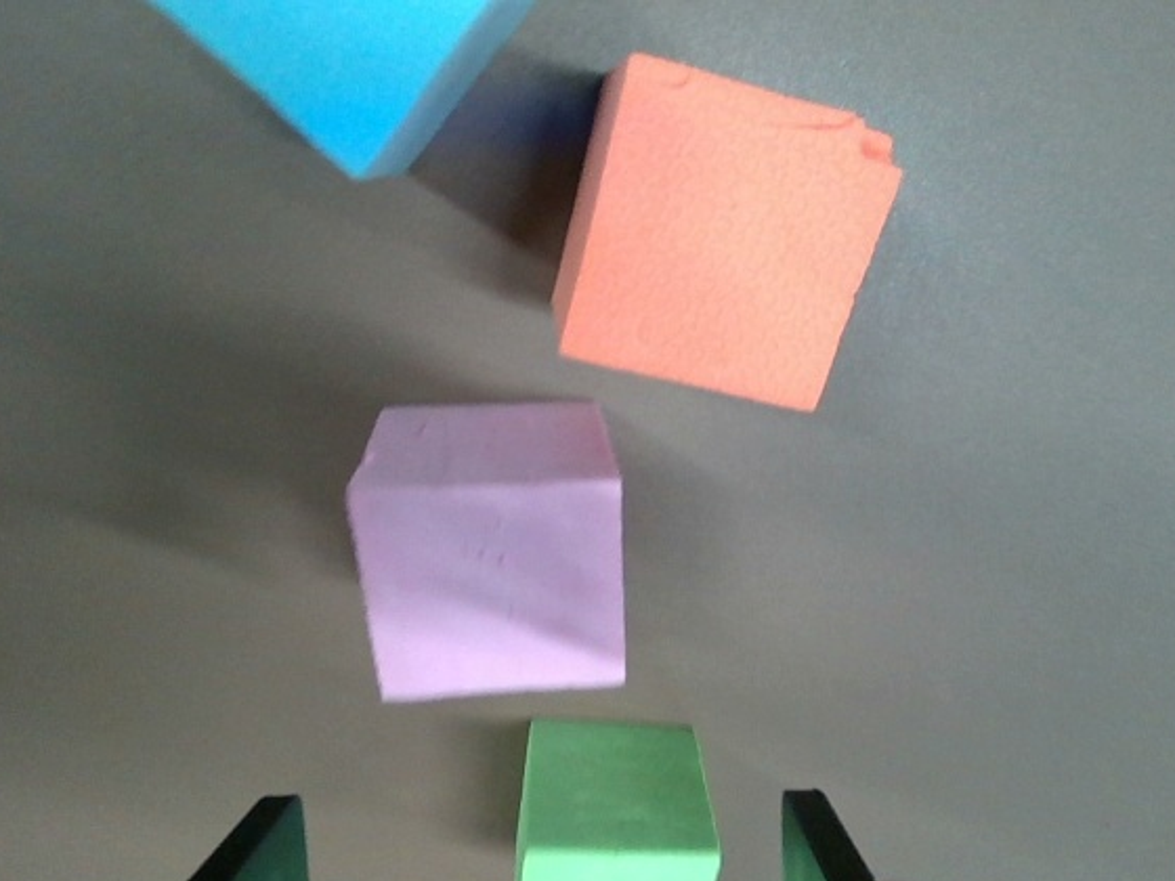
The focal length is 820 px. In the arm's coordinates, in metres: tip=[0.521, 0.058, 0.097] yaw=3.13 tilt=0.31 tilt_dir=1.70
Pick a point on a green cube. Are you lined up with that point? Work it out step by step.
Green cube: pixel (617, 852)
Spot straight below the gripper: (545, 659)
Gap right in the picture ~ 0.019 m
Gap up in the picture ~ -0.074 m
Picture right, in the arm's axes = (cos(yaw), sin(yaw)) = (cos(3.13), sin(3.13)) = (-1.000, 0.012)
Picture up, in the arm's axes = (-sin(yaw), cos(yaw)) = (-0.012, -1.000)
Move = gap right * picture right + gap up * picture up = 0.019 * (-1.000, 0.012) + (-0.074) * (-0.012, -1.000) = (-0.018, 0.074) m
Target = tip + move = (0.521, 0.058) + (-0.018, 0.074) = (0.503, 0.132) m
Distance to move = sqrt((-0.018)**2 + 0.074**2) = 0.076 m
Lined up (within 0.02 m)? 0.076 >= 0.02, so no
